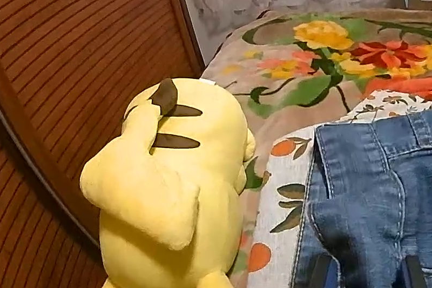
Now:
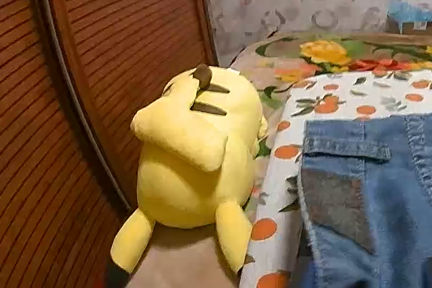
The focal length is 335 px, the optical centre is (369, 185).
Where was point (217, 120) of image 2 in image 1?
[186, 159]
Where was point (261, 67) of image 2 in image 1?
[249, 58]
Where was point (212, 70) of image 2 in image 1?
[178, 87]
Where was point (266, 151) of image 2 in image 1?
[255, 181]
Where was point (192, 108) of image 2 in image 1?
[153, 147]
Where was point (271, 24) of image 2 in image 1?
[262, 0]
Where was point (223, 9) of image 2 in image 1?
out of view
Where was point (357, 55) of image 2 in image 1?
[360, 37]
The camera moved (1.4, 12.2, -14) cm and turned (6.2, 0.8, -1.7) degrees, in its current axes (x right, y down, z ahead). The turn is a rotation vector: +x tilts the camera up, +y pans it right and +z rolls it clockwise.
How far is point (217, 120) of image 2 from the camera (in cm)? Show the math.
Match in image 1: (186, 159)
Lens distortion: too large to triangulate
Depth ≈ 57.2 cm
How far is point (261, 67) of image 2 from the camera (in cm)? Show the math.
Match in image 1: (249, 58)
Lens distortion: too large to triangulate
Depth ≈ 103.9 cm
